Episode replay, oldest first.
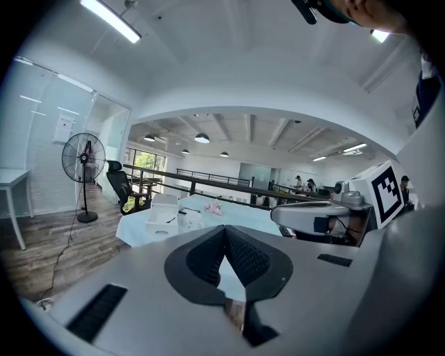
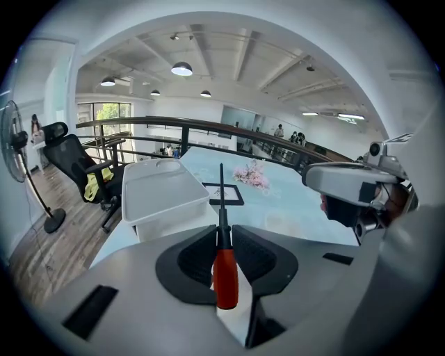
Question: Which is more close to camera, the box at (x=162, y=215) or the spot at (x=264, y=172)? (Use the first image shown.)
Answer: box at (x=162, y=215)

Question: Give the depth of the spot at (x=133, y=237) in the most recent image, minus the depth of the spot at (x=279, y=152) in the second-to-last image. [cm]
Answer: -559

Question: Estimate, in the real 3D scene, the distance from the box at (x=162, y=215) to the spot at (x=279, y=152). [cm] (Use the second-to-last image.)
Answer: 664

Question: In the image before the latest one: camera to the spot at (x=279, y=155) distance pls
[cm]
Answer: 575

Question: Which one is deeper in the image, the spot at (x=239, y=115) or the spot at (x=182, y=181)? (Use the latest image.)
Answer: spot at (x=239, y=115)

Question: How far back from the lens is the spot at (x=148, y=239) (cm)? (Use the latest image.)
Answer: 19

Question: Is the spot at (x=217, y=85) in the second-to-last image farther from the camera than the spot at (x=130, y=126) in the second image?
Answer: no

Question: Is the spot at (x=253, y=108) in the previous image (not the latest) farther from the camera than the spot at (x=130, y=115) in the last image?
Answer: no

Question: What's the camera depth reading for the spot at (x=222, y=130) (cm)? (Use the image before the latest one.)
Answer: 523

